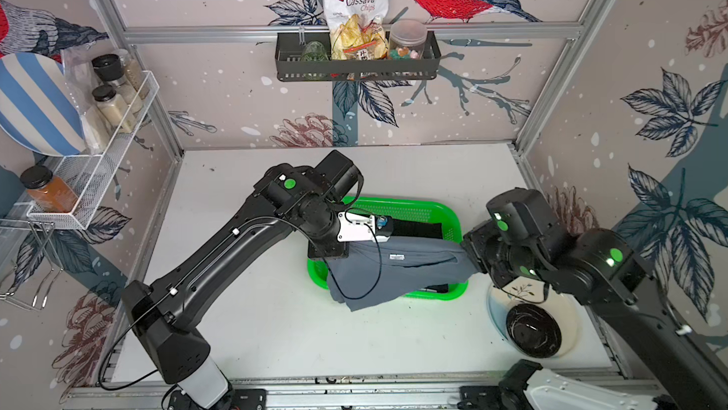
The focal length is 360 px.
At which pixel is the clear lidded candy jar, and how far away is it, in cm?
(407, 36), 83.3 cm
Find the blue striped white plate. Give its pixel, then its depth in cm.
(32, 99), 67.9 cm
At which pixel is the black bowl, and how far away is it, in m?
(532, 328), 0.828 m
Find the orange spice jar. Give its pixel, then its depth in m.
(47, 191), 0.618 m
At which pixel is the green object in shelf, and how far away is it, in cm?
(313, 53), 95.5 cm
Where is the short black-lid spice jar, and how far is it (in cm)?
(111, 103), 76.7 cm
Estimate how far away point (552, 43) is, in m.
1.017
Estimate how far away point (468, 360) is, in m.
0.816
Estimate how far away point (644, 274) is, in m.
0.411
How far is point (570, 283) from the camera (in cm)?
41.7
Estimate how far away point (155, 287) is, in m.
0.431
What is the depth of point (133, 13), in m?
0.917
